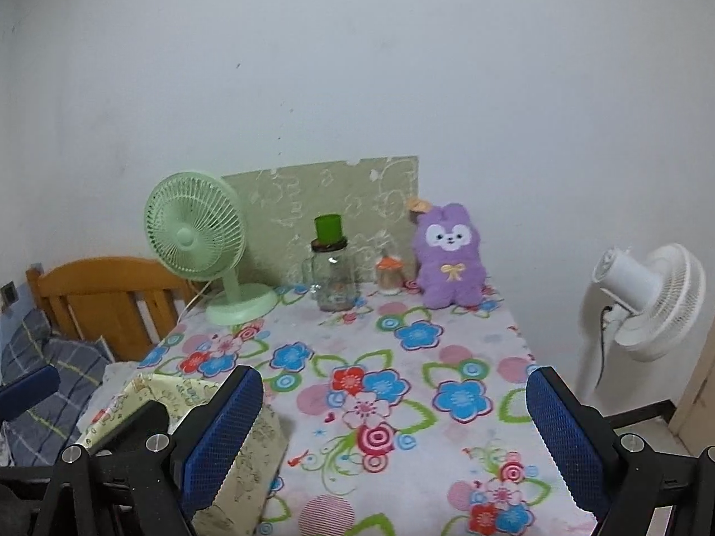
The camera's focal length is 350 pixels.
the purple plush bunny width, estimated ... 123 mm.
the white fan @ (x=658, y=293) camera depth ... 590 mm.
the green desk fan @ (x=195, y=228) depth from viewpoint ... 527 mm.
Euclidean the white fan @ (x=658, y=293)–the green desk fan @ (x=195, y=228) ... 936 mm.
